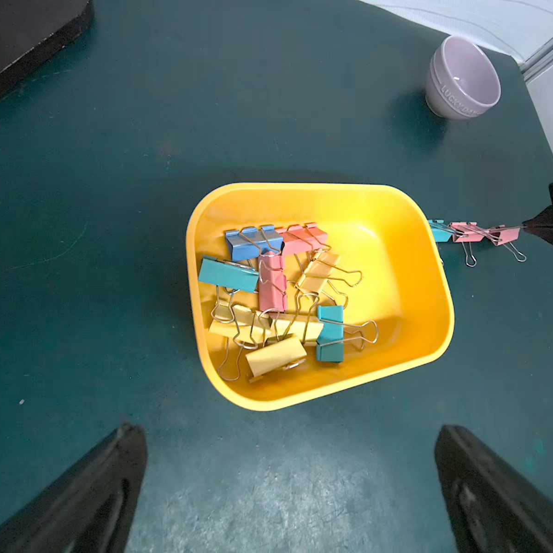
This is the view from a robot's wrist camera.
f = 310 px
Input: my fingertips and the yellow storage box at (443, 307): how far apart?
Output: 258 millimetres
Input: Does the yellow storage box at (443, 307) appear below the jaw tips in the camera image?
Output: no
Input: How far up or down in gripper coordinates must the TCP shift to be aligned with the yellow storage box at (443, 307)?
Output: 82 millimetres down
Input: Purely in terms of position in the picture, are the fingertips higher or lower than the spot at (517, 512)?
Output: higher
